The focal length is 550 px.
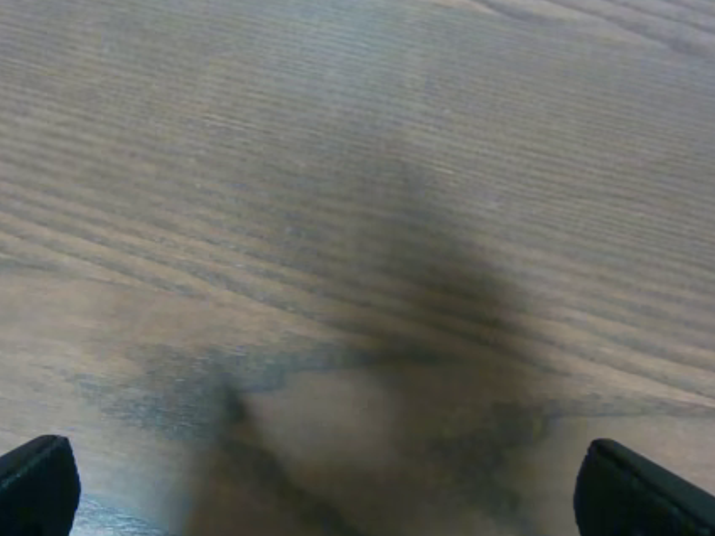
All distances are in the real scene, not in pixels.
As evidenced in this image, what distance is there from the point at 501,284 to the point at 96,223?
0.15 meters

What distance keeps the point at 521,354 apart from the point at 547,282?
1.27 inches

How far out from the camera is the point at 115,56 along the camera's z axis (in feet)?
0.76

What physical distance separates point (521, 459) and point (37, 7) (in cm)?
27.6

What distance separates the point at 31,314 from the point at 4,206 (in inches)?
1.83

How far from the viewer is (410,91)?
0.808ft

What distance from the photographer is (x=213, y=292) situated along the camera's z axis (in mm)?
193

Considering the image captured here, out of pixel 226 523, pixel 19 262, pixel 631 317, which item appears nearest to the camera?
pixel 226 523

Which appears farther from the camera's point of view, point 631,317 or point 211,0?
point 211,0

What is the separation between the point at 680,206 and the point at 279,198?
0.17 metres

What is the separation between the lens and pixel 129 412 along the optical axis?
0.564 ft

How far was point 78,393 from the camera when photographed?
0.17 metres

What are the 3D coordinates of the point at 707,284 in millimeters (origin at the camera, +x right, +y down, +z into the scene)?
(138, 6, 224)

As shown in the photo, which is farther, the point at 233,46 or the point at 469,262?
the point at 233,46

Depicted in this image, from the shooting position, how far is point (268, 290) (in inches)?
7.73

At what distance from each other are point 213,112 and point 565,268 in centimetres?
15.6

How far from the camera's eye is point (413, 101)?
24.4 centimetres

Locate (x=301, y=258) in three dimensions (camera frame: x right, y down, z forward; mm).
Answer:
(-21, -3, 204)

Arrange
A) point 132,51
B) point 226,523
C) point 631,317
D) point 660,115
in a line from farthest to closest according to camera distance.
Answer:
point 660,115 > point 132,51 > point 631,317 > point 226,523

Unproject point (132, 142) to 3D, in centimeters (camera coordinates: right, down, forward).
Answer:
(-9.1, -5.1, 21.5)

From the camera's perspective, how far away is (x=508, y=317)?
0.673ft

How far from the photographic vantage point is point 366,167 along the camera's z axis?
22.5 cm
